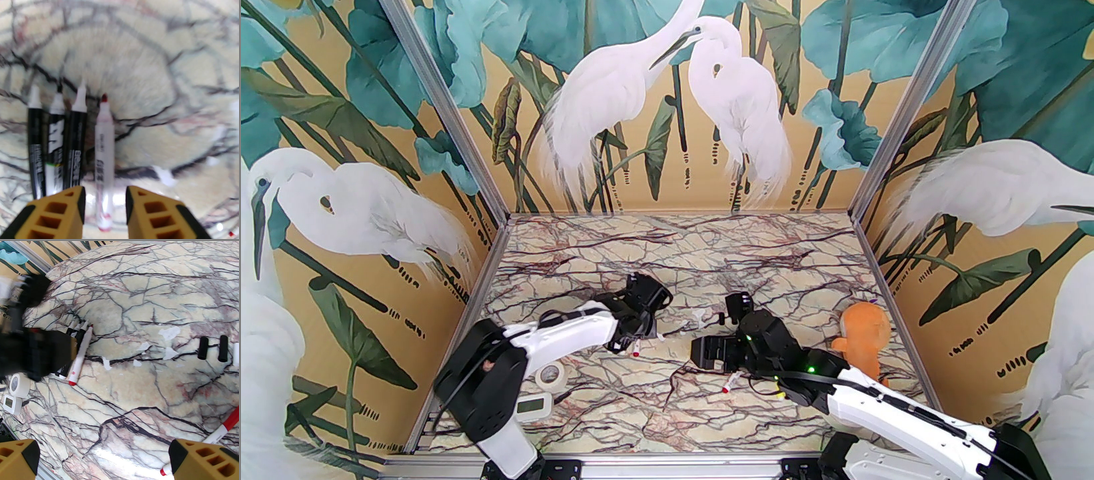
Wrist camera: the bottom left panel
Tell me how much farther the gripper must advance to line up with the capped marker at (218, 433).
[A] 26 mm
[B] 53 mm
A
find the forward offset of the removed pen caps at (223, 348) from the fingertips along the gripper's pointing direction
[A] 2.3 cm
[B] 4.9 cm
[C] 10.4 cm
C
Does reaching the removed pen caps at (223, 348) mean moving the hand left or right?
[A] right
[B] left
A
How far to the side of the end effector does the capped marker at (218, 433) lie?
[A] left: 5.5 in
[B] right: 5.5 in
B
